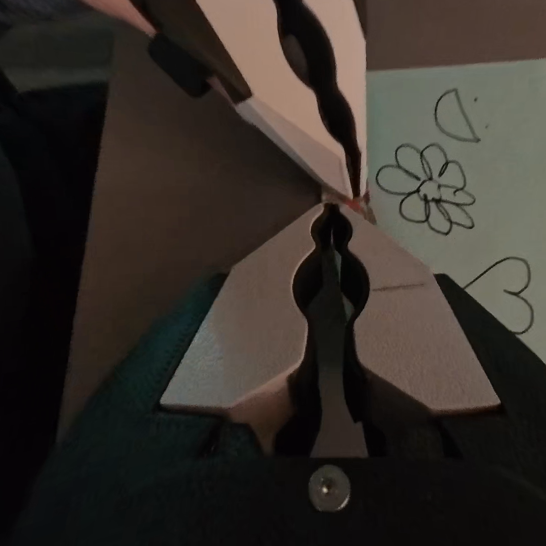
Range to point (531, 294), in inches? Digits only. 5.6
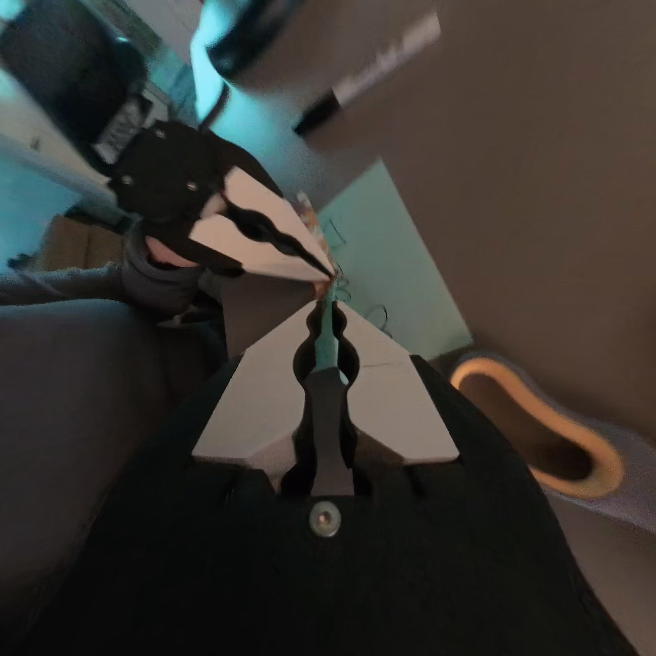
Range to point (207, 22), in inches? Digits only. 16.7
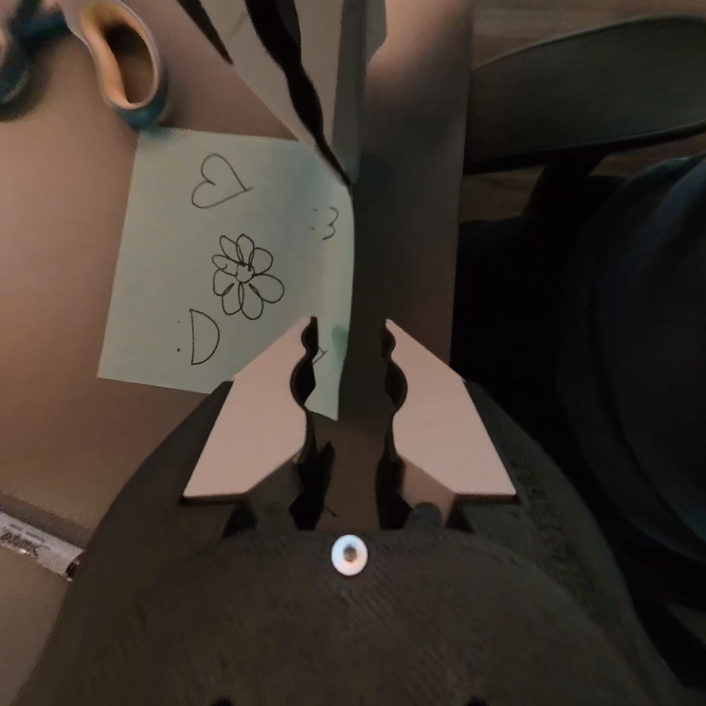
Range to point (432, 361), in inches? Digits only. 4.1
